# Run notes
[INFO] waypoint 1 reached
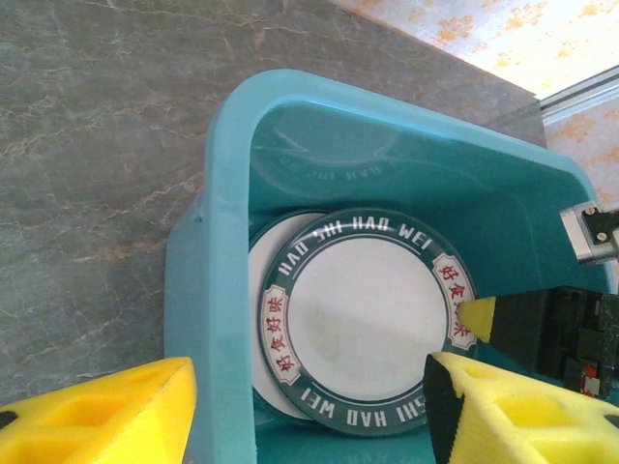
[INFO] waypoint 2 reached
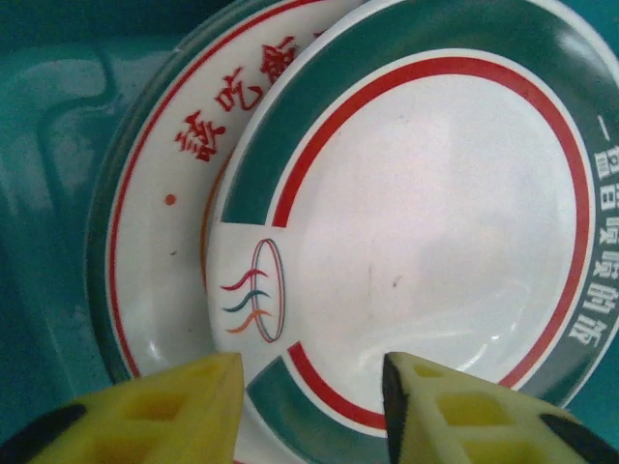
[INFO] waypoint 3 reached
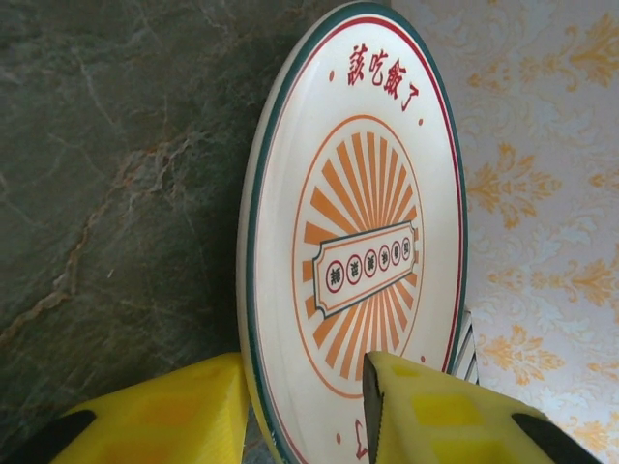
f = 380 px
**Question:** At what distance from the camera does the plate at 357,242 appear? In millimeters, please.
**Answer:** approximately 145 mm

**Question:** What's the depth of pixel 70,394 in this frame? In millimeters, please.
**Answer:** approximately 70 mm

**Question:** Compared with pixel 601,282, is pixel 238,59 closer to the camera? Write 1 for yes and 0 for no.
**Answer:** 1

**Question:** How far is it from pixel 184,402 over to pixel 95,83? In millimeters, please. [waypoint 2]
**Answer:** approximately 110 mm

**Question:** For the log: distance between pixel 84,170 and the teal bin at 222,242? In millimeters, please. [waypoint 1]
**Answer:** approximately 202 mm

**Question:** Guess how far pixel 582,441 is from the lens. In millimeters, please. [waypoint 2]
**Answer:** approximately 55 mm

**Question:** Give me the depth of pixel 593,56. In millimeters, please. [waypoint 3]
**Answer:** approximately 199 mm

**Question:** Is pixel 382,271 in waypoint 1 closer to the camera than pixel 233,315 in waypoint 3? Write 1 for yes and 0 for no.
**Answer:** 0

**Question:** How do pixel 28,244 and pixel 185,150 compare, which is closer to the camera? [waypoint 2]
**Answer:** pixel 185,150

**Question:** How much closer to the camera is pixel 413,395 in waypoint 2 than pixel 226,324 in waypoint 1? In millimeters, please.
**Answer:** 59 mm

